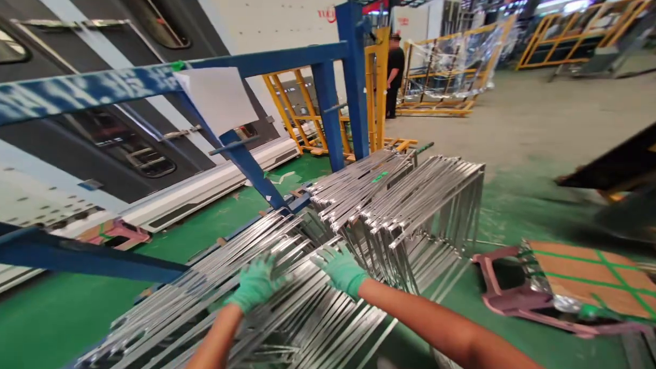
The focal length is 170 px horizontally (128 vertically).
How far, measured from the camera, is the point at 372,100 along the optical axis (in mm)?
1498

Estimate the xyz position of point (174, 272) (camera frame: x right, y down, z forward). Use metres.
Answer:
(-0.483, 0.365, 0.527)

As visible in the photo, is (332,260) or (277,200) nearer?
(332,260)

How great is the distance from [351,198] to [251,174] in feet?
1.209

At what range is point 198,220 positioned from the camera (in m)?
2.063

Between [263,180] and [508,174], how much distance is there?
107.89 inches

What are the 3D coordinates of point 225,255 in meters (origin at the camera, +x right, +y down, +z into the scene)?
(-0.340, 0.310, 0.556)

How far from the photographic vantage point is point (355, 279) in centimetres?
40.8

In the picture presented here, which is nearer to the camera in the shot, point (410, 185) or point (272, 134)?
point (410, 185)

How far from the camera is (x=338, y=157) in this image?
0.830 meters

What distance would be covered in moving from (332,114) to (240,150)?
0.396 m

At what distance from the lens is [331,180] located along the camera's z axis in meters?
0.795

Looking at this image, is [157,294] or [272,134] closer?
[157,294]

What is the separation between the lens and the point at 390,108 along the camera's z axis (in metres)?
2.949

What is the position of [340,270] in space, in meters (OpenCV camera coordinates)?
(0.032, 0.287, 0.430)

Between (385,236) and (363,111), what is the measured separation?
647mm

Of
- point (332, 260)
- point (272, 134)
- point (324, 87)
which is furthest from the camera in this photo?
point (272, 134)

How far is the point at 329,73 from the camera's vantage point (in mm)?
544

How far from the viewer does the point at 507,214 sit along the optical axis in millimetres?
1588

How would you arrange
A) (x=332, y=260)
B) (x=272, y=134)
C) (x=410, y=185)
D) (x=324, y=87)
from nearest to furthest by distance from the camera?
(x=332, y=260), (x=324, y=87), (x=410, y=185), (x=272, y=134)

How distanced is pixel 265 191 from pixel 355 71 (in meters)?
0.646

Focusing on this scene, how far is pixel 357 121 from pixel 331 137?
14.8 centimetres

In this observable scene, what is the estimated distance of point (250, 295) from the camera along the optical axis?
33.9 cm
